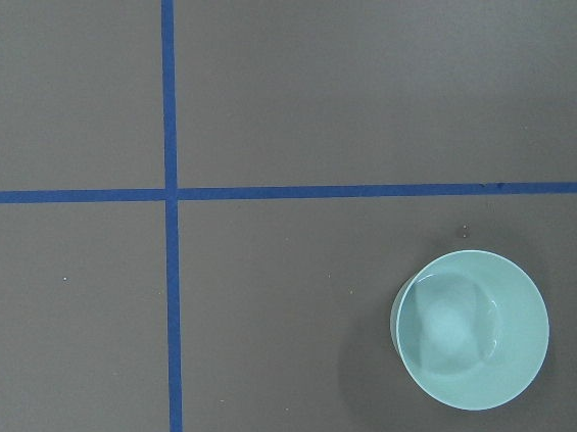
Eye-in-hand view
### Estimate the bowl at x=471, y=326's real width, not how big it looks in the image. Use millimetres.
120 mm

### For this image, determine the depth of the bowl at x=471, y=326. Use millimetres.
405 mm

